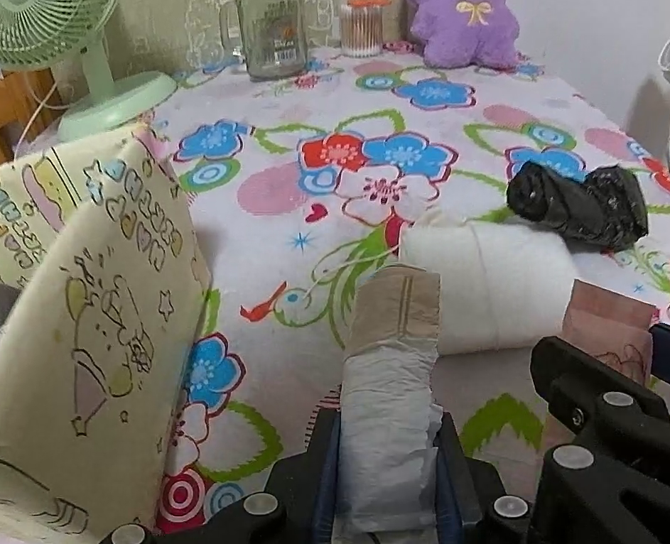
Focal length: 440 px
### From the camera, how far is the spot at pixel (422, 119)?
About 36.2 centimeters.

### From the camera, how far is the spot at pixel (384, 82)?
About 44.2 centimeters.

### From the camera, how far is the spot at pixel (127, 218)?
About 14.5 centimeters.

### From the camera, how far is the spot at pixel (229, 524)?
About 6.9 centimeters.

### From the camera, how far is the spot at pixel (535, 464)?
About 14.3 centimeters.

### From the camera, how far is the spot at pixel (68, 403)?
About 10.1 centimeters.

